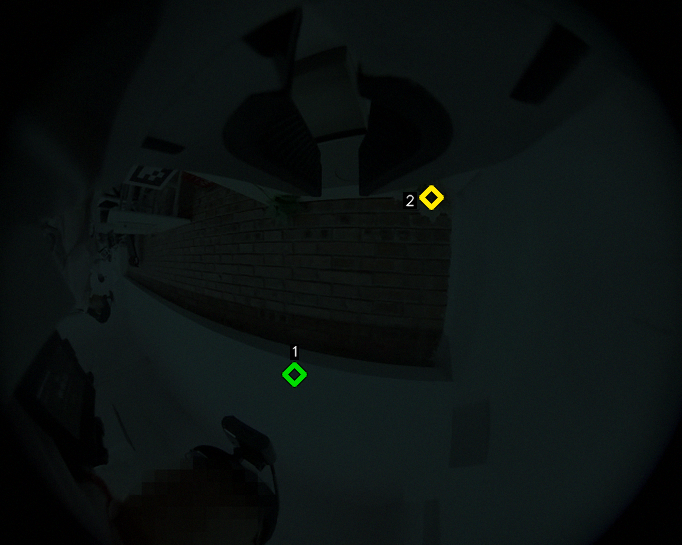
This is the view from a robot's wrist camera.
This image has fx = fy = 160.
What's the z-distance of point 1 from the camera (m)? Roughly 0.59 meters
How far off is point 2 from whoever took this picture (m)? Roughly 0.42 meters
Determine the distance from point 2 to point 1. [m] Roughly 0.82 meters
